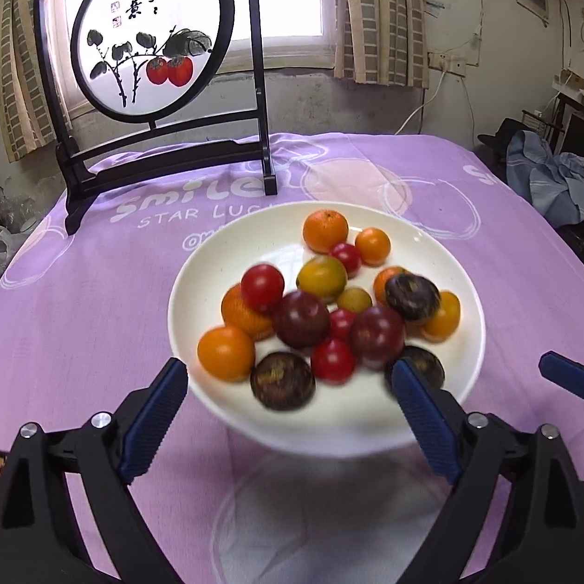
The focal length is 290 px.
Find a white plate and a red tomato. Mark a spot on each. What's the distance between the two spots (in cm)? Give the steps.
White plate: pixel (353, 419), depth ≈ 17.2 cm
Red tomato: pixel (333, 360), depth ≈ 17.7 cm
Difference across the image ≈ 4.4 cm
Depth difference = 17.7 - 17.2 = 0.5 cm
Total distance = √(difference across the image² + depth difference²) = √(4.4² + 0.5²) = 4.4 cm
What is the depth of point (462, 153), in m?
0.472
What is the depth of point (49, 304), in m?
0.252
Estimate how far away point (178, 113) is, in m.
0.849
